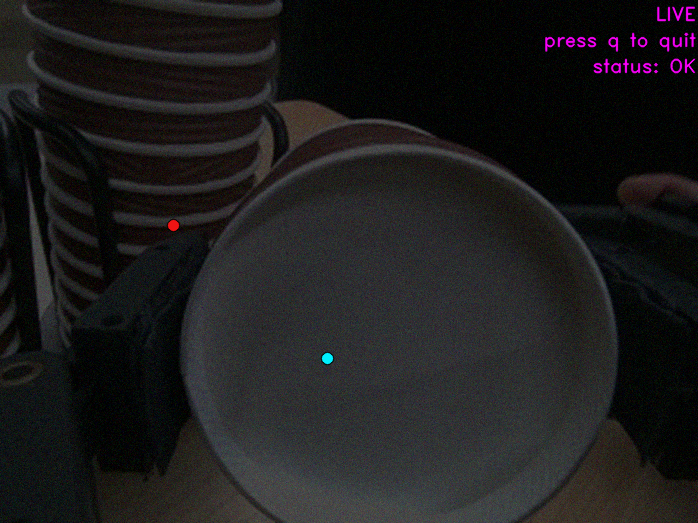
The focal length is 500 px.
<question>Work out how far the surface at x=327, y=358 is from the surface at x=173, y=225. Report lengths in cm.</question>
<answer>12.2</answer>
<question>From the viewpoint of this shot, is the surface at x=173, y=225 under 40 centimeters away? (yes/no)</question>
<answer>yes</answer>
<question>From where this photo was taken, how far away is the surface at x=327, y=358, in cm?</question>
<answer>8.5</answer>
